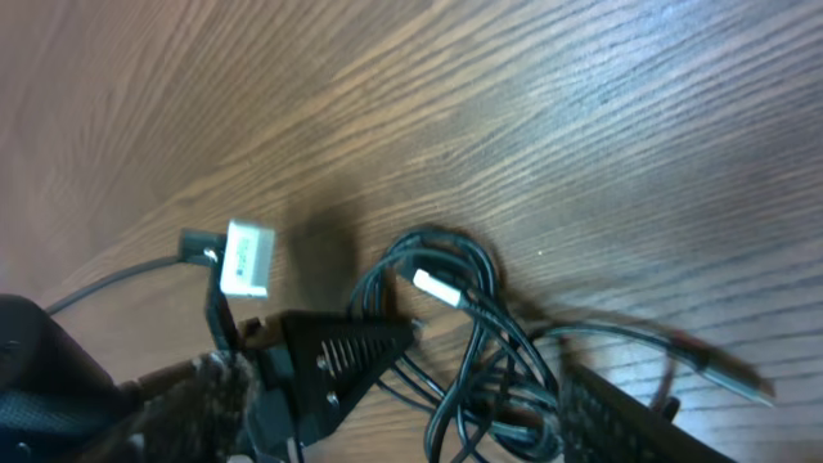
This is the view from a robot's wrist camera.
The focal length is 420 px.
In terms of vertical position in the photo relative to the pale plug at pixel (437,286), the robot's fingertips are further down.
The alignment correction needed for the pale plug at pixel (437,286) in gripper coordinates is 0.6 inches right and 2.3 inches down.
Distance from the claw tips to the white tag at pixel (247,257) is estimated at 5.8 inches.
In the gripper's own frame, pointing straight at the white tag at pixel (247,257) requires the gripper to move down.
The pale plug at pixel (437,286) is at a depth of 9.5 inches.
